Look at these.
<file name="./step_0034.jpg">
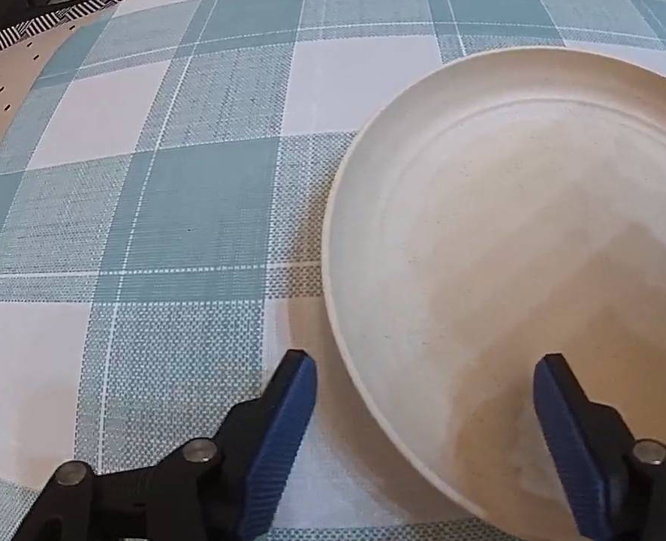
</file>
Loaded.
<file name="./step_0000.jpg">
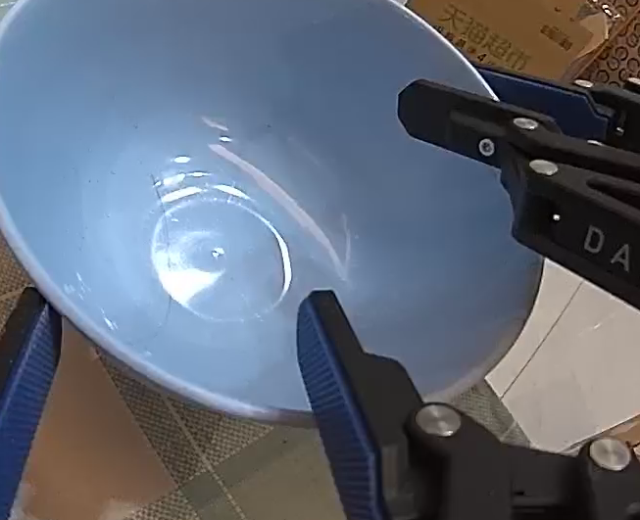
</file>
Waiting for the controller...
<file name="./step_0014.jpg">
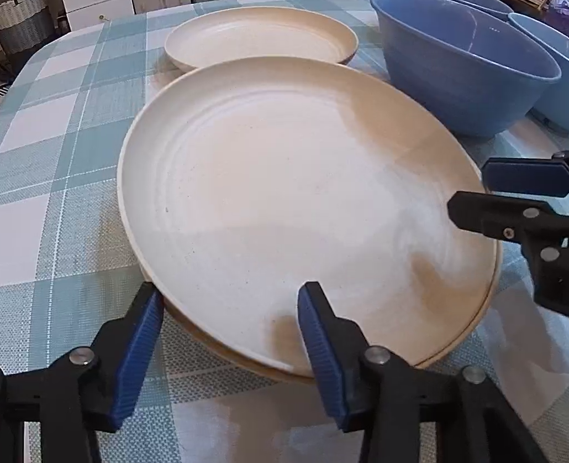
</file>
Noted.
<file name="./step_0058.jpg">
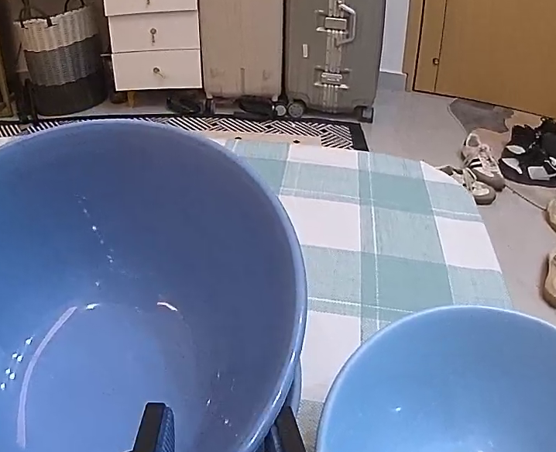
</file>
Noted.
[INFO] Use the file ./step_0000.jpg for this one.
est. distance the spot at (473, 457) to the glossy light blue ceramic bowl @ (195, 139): 6.8in.
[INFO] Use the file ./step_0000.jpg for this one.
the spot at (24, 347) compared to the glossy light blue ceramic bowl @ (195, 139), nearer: The spot at (24, 347).
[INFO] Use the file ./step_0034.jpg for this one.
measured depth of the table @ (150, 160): 9.1in.
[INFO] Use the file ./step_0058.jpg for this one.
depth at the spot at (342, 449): 7.6in.
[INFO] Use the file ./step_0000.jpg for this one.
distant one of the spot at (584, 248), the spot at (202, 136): The spot at (202, 136).
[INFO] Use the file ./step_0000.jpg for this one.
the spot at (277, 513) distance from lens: 9.0in.
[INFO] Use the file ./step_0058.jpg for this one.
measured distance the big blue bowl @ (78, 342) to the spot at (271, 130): 70.1in.
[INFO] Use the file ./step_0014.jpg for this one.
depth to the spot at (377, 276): 7.1in.
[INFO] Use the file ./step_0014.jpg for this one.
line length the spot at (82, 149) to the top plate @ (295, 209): 8.3in.
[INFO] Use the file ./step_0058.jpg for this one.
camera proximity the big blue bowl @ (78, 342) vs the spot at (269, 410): The spot at (269, 410).
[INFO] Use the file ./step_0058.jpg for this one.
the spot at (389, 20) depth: 92.2in.
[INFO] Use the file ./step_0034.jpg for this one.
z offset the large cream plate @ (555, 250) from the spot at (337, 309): 1.1in.
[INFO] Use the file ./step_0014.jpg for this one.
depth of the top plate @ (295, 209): 7.6in.
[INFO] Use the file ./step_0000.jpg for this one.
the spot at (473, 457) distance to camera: 3.0in.
